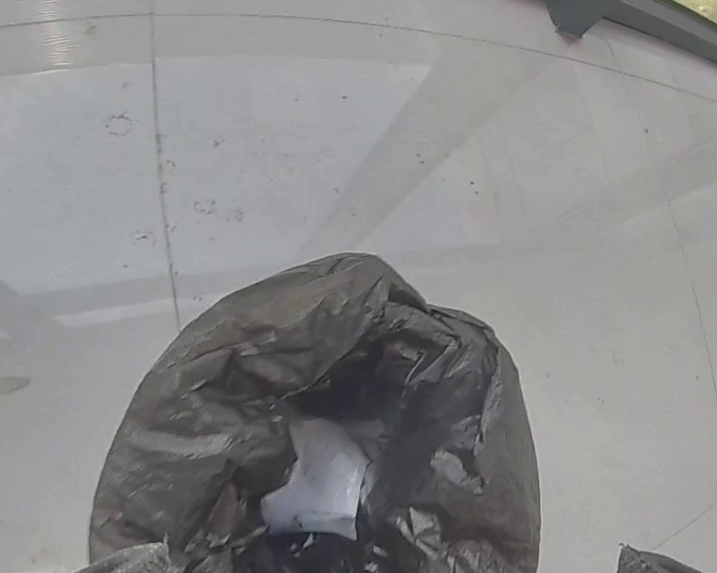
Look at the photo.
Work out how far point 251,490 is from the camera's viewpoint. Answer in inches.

8.7 in

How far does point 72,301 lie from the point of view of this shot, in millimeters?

403 mm

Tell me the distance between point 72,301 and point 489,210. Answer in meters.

0.483 m

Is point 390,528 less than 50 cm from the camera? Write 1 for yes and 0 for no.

1

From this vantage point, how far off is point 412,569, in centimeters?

21.6 cm

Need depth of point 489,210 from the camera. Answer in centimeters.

59.3 cm

